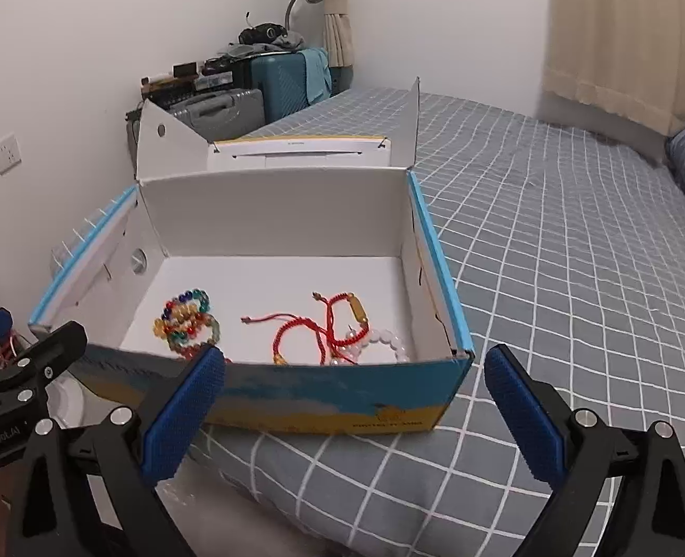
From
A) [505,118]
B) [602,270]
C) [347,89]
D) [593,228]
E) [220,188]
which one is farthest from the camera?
[347,89]

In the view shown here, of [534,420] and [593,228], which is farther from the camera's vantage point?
[593,228]

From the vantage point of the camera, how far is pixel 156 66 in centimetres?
80.6

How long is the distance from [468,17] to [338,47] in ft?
1.84

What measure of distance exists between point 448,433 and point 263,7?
1586 mm

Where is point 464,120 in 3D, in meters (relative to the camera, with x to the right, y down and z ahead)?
(0.423, -0.546, 0.972)

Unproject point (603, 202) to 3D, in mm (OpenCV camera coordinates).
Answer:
(652, -182, 598)

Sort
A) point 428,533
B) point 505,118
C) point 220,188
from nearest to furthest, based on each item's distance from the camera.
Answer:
1. point 428,533
2. point 220,188
3. point 505,118

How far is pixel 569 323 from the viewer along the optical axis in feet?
1.01

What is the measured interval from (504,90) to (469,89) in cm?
14.8

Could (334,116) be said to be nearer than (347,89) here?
Yes

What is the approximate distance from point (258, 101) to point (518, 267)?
100.3 centimetres

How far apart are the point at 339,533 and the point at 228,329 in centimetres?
22.6

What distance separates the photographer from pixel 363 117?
3.344ft

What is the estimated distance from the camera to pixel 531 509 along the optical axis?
165 mm

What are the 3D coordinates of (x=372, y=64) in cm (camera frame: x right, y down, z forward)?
(12.4, -95.2, 121.4)

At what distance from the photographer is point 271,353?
11.94 inches

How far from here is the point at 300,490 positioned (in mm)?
215

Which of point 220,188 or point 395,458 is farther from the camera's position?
point 220,188

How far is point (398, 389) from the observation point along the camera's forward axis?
0.599ft

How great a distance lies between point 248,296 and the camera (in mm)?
358

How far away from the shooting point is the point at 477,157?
0.77m

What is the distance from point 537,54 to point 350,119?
2.561 ft
